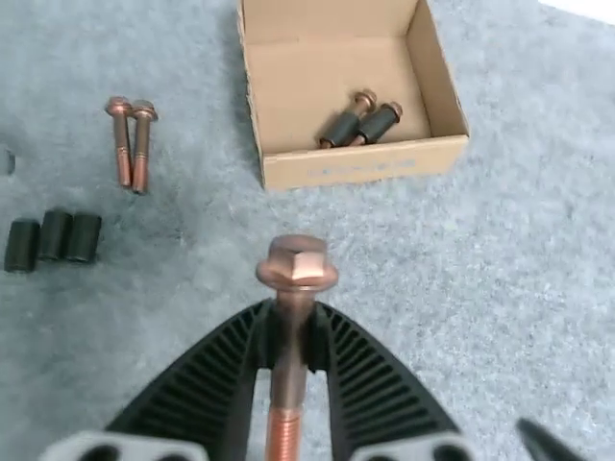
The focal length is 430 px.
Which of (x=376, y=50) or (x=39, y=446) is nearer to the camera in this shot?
(x=39, y=446)

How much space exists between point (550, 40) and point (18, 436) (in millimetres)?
539

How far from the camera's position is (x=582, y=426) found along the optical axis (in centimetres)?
30.4

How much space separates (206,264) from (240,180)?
2.86 inches

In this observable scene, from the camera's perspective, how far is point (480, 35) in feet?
1.367

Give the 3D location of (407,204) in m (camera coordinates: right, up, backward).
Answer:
(0.073, 0.021, -0.349)

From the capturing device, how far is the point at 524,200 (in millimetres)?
361

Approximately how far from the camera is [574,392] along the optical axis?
31.1 cm

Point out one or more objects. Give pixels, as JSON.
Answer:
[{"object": "bolt", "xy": [297, 267]}]

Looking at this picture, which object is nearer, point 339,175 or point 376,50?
point 339,175

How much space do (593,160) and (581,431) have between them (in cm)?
22.3

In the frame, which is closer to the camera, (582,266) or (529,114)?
(582,266)

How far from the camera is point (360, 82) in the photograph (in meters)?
0.382

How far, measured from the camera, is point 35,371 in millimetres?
281

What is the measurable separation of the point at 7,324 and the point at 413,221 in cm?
29.7

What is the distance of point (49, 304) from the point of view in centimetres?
29.6

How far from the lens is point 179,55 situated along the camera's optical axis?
37.6 cm

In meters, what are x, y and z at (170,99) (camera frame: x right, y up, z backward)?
(-0.122, 0.109, -0.360)
